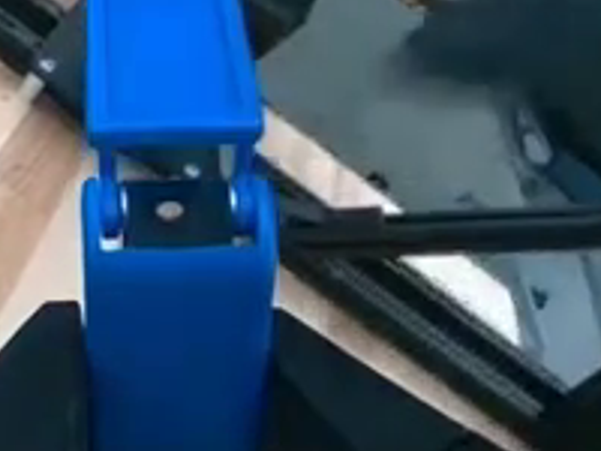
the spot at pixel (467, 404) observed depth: 26 in
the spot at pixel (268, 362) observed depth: 4 in
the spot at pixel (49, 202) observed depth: 20 in
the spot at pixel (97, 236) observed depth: 3 in
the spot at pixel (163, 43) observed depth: 4 in
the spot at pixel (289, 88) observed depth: 118 in
